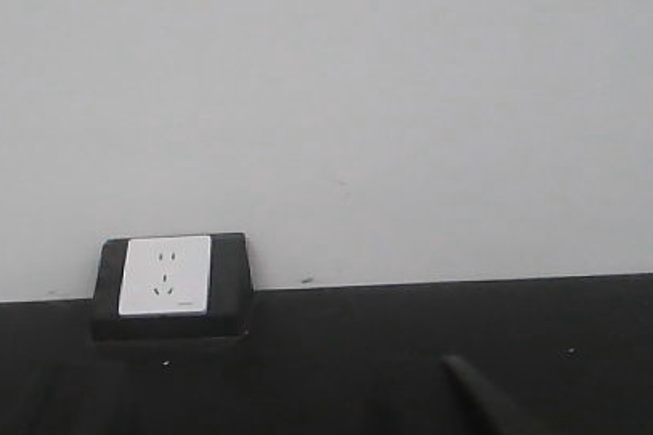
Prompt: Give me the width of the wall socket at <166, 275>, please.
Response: ~8.7 cm

